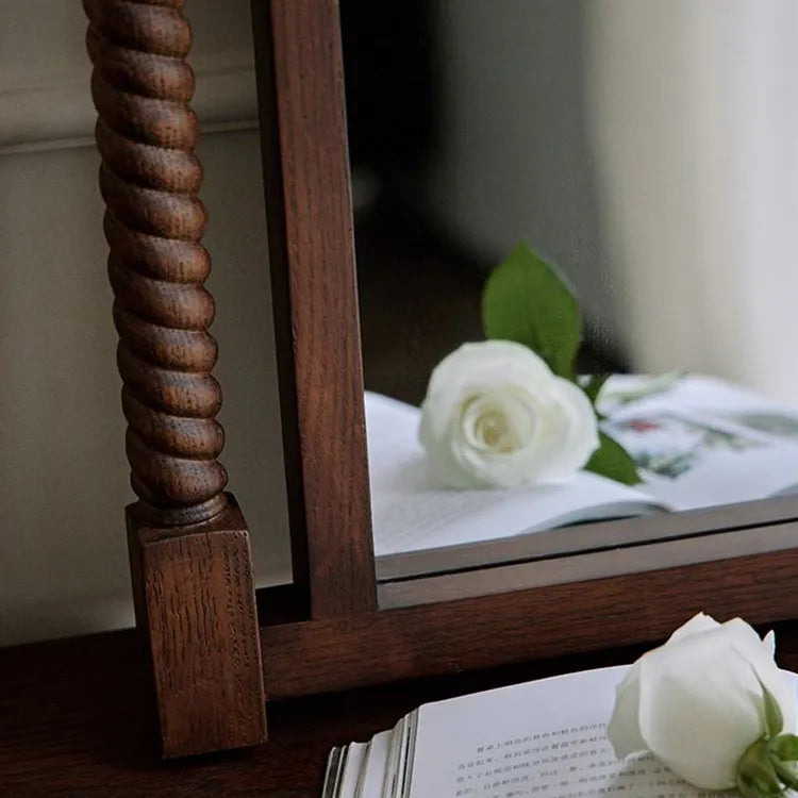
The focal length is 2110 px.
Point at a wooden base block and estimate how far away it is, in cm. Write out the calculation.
Location: (199, 630)
Opposite edges: (184, 528), (218, 749)
Apparent size = √((218 − 184)² + (749 − 528)²) = 224 px
Physical size ≈ 7.5 cm
Depth = focal length × physical size / apparent size = 2110 × 7.5 / 224 = 70.6 cm
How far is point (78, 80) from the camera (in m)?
0.76
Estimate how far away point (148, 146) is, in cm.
66.2
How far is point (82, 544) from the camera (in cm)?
82.1
